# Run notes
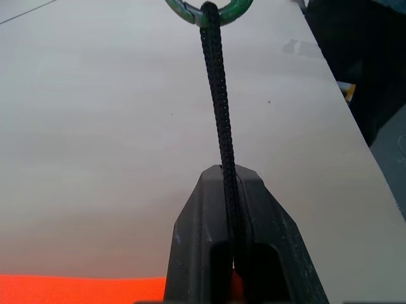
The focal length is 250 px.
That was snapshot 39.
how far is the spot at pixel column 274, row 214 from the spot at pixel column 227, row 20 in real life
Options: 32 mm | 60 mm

60 mm

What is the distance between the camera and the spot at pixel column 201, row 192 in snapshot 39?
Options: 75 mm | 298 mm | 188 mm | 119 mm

75 mm

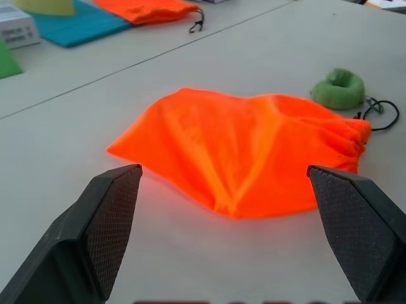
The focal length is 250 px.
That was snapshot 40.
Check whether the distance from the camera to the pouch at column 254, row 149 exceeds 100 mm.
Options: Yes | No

Yes

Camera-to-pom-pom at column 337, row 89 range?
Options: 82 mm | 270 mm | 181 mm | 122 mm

270 mm

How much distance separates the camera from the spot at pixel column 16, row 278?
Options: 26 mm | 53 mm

53 mm

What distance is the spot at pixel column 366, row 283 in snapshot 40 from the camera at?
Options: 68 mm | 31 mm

68 mm

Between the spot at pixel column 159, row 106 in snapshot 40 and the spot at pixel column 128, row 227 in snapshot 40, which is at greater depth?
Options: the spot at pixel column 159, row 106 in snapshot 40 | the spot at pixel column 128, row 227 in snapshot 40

the spot at pixel column 159, row 106 in snapshot 40

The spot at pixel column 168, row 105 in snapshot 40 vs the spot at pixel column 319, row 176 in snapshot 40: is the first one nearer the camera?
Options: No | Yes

No

